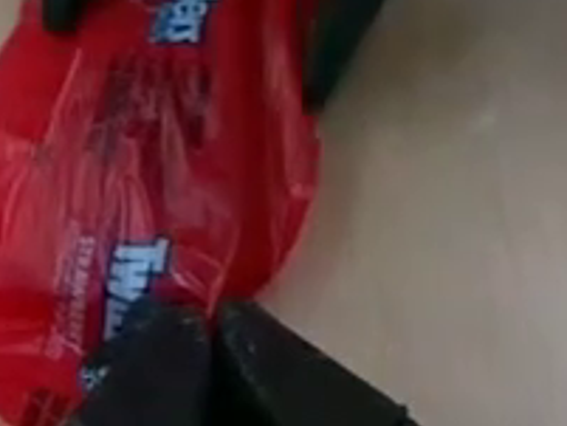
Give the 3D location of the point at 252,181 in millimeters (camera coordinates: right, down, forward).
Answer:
(-4, -4, 113)

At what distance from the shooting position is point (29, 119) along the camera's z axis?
11.4 centimetres

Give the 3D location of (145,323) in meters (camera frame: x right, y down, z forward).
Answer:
(-0.015, 0.012, 0.098)

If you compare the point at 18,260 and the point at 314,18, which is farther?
the point at 314,18

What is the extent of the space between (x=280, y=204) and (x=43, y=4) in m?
0.045

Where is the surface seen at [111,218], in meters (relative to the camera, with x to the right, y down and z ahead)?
(-0.020, 0.001, 0.106)

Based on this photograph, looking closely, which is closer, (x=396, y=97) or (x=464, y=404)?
(x=464, y=404)

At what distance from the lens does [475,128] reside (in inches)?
5.07

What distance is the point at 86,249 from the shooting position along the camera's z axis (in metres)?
0.104

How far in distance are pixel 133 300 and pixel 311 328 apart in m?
0.022

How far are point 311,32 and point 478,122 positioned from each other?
0.084ft

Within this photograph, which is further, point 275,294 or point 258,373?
point 275,294

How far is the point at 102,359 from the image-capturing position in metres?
0.097

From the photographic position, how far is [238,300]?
0.347 ft

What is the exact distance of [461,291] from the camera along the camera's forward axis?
0.374ft

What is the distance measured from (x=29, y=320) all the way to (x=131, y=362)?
19mm

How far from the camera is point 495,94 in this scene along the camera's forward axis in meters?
0.132

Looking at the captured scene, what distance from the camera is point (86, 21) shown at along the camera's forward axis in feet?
0.413

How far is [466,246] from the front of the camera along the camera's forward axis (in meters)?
0.118
